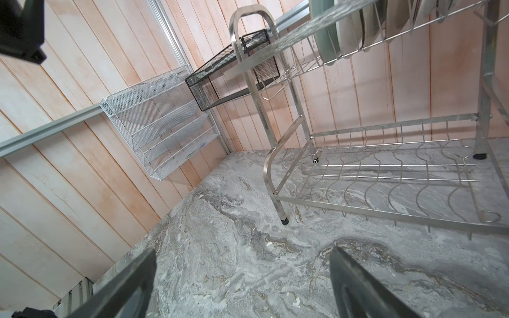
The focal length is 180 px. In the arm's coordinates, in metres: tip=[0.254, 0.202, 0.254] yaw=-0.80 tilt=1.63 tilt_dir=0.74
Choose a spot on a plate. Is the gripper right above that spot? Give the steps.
Plate: at (326, 36)
Spot straight below the gripper: below the picture
Offset right in the picture ≈ 0.144 m
Offset up in the picture ≈ 0.187 m
Picture right, in the arm's axes = (cos(yaw), sin(yaw)) = (cos(-0.80), sin(-0.80)) = (0.697, -0.717)
Picture up, in the arm's axes = (-sin(yaw), cos(yaw)) = (0.717, 0.697)
Move = offset right * picture right + offset up * picture up = 0.144 * (0.697, -0.717) + 0.187 * (0.717, 0.697) = (0.234, 0.027) m
Target = tip + move = (0.254, 0.202) + (0.234, 0.027) = (0.488, 0.229) m
Distance to move = sqrt(0.234^2 + 0.027^2) = 0.236 m
Lined up (within 0.02 m)? 0.236 >= 0.02, so no
